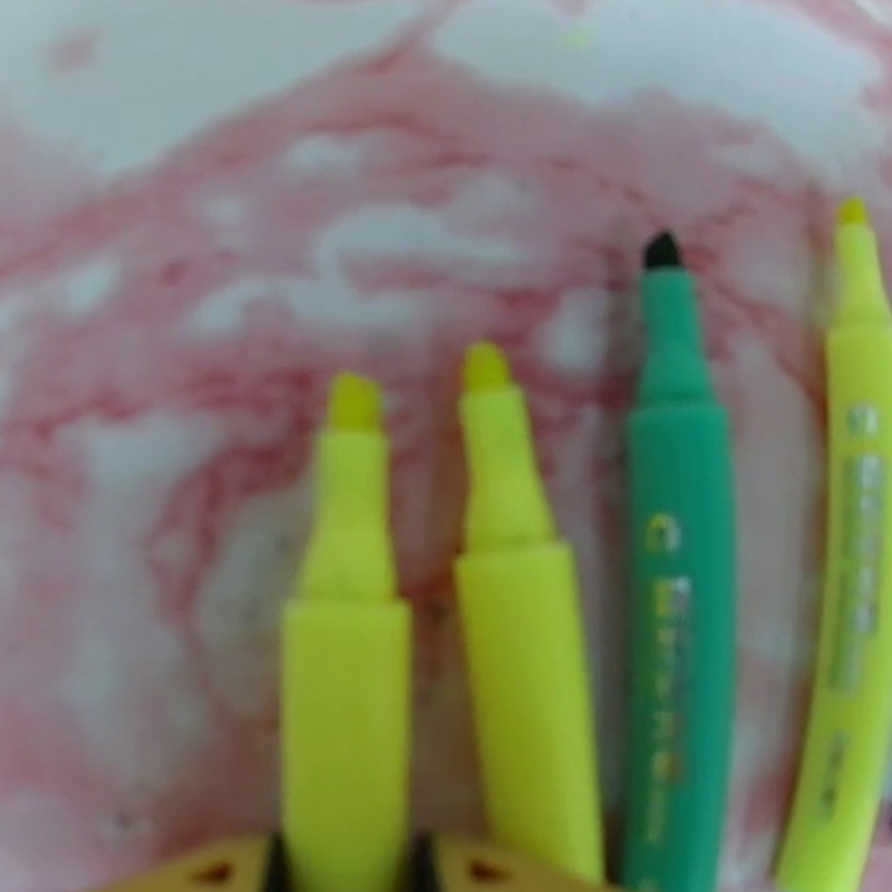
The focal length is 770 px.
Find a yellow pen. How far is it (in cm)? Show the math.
Location: (345, 666)
Endpoints: (280, 726), (410, 726)
Span in pixels = 410 - 280 = 130 px
True span ≈ 1.5 cm
Depth = focal length * true span / span in pixels = 770 * 1.5 / 130 = 8.9 cm
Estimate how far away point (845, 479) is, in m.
0.10
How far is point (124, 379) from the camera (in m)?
0.10
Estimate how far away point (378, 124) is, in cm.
10.2
